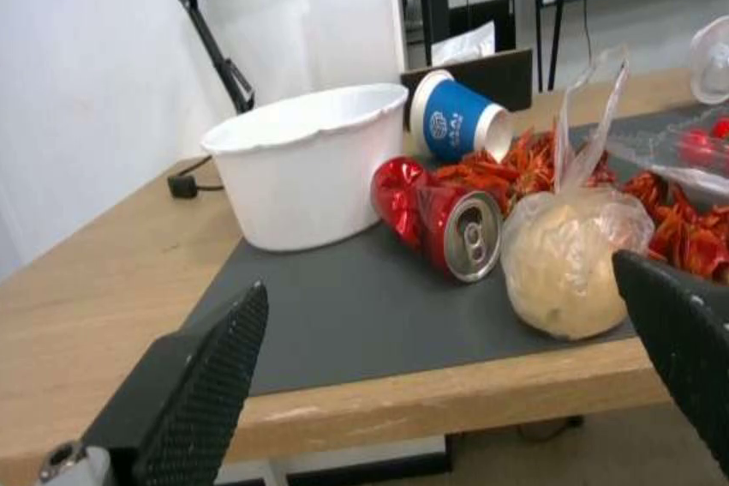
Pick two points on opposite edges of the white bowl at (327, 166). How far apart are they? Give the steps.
Real span ~ 17.8 cm
Endpoints: (226, 189), (402, 150)
Span in pixels = sqrt((402 - 226)**2 + (189 - 150)**2) = 180 px
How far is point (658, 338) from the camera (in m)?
0.099
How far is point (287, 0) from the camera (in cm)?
78.5
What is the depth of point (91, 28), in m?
0.806
